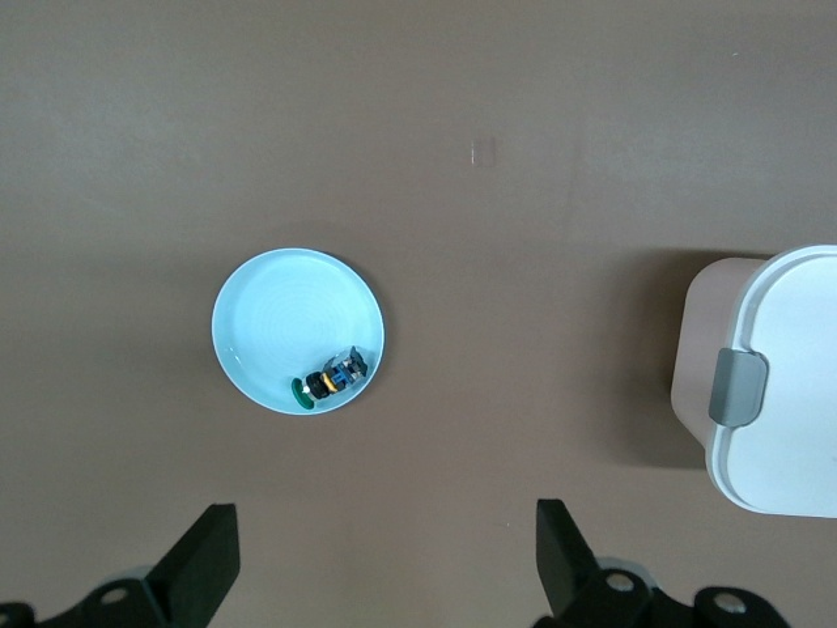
**Before I do anything, I need to know how wide the glossy pale blue plate @ (x=267, y=314) is. A rough figure will do. Reply in plain English.**
187 mm

